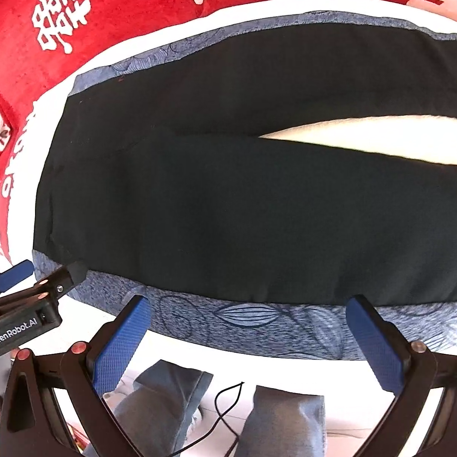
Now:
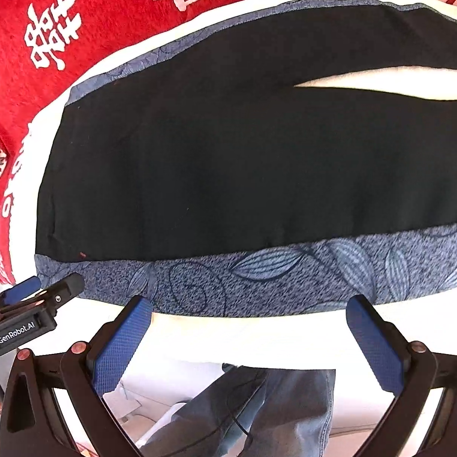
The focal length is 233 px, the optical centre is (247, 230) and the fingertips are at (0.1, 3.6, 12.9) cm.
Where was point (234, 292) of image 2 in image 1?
[217, 330]
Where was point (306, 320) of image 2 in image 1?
[279, 362]
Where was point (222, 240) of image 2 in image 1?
[210, 283]
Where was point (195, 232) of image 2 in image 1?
[186, 271]
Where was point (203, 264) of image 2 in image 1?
[191, 302]
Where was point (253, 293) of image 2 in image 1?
[233, 334]
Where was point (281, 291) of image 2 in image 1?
[258, 337]
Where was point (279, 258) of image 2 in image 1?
[259, 313]
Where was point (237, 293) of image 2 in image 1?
[219, 331]
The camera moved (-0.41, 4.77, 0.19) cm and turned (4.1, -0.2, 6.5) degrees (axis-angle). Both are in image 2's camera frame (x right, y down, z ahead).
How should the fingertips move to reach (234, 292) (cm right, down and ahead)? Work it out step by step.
Match in image 1: (217, 330)
Lens distortion: too large to triangulate
Depth ~ 16.1 cm
Right of the camera = (x - centre x) * depth / focal length = (234 - 247) * 16.1 / 233 = -0.9 cm
Down from the camera = (y - centre y) * depth / focal length = (292 - 230) * 16.1 / 233 = 4.3 cm
Offset = (right, down, depth) - fingertips = (-0.9, 4.3, 16.1) - (0.1, 3.6, 12.9) = (-1.0, 0.7, 3.2) cm
Between the fingers? no
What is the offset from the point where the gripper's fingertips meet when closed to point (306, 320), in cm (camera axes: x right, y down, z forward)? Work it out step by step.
Match in image 1: (279, 362)
Lens distortion: too large to triangulate
Depth ~ 16.6 cm
Right of the camera ~ 4.5 cm
Down from the camera ~ 6.9 cm
Offset = (right, down, depth) - fingertips = (4.5, 6.9, 16.6) - (0.1, 3.6, 12.9) = (4.4, 3.3, 3.7) cm
Between the fingers? no
